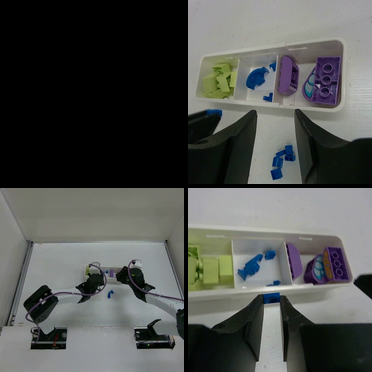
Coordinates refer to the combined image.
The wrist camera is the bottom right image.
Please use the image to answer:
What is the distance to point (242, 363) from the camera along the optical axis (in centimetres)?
6.4

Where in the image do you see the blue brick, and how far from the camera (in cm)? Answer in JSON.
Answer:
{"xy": [271, 297], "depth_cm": 15.3}

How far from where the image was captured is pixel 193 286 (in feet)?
0.59

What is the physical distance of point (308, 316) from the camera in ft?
0.89

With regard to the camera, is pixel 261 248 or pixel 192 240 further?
pixel 261 248

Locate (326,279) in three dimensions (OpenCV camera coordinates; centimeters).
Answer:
(8.3, 0.0, 26.6)

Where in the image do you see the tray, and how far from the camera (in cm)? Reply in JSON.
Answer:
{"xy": [202, 297], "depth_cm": 17.5}

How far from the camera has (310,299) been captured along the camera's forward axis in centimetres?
28.3

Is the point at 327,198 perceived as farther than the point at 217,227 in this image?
Yes

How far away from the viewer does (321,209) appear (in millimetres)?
376

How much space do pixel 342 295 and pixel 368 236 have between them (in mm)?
205

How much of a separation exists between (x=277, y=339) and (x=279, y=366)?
0.04 m

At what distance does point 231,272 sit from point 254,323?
14.7 centimetres

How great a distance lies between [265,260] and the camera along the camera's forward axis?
10.87 inches

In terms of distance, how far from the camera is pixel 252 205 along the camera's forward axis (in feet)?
1.03

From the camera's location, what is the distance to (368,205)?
1.477 ft

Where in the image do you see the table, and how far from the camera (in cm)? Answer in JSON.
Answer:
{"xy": [271, 205], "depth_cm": 33.1}

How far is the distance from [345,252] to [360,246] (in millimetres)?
146

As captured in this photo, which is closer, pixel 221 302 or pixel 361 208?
pixel 221 302

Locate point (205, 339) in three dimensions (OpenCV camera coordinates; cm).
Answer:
(-1.7, 1.4, 3.5)
